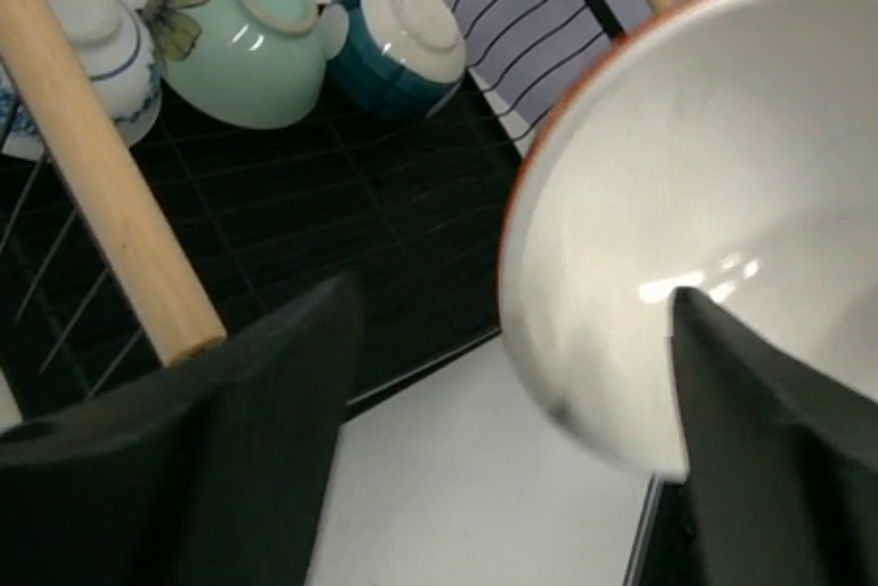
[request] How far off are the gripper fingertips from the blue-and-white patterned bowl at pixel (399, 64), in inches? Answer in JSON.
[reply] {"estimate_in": 16.1}
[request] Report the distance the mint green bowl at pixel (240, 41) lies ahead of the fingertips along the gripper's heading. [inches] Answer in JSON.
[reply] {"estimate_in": 11.0}
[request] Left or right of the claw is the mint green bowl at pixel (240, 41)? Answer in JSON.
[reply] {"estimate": "left"}
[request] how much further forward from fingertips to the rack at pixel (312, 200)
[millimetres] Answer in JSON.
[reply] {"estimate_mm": 247}
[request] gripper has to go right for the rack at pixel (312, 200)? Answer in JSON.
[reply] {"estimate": false}
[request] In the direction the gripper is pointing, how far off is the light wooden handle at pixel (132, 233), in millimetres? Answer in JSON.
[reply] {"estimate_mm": 50}
